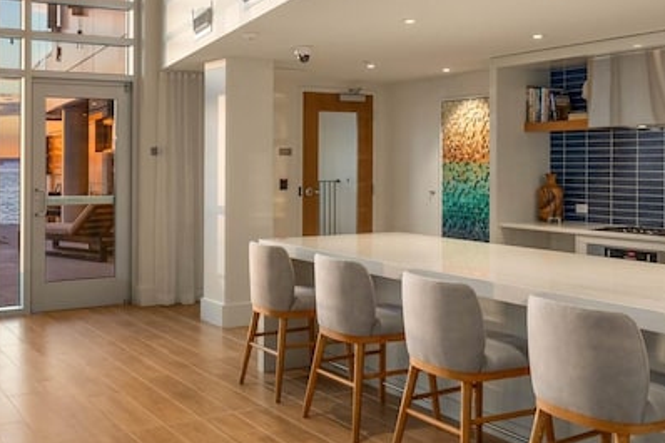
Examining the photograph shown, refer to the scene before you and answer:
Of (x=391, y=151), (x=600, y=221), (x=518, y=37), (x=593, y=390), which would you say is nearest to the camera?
(x=593, y=390)

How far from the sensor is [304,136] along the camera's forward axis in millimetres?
8515

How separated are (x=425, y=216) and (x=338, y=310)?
4.64 m

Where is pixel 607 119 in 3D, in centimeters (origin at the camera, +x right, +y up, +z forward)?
(215, 80, 608)

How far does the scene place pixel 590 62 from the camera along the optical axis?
6180 mm

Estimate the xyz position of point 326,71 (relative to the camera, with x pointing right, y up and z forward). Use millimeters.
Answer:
(-59, 1495, 7583)

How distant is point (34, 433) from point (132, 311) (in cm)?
331

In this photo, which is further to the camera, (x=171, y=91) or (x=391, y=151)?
(x=391, y=151)

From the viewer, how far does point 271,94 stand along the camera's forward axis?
22.0 ft

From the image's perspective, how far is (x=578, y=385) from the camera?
9.05 ft

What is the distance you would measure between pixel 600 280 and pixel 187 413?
2.36m

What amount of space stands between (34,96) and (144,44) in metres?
1.18

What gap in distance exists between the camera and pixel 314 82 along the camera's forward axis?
8413mm

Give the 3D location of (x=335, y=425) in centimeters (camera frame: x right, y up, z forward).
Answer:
(1, -110, 423)

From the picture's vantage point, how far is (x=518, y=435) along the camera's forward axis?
3.98 metres

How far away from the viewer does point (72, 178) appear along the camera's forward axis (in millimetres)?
7367

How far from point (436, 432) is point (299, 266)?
159 centimetres

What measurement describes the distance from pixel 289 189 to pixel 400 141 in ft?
4.85

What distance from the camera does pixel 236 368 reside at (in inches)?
210

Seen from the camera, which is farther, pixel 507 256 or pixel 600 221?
pixel 600 221

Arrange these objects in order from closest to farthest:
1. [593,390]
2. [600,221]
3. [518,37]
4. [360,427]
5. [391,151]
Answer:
[593,390], [360,427], [518,37], [600,221], [391,151]

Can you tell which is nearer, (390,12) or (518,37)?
(390,12)

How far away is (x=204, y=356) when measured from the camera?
5.65 meters
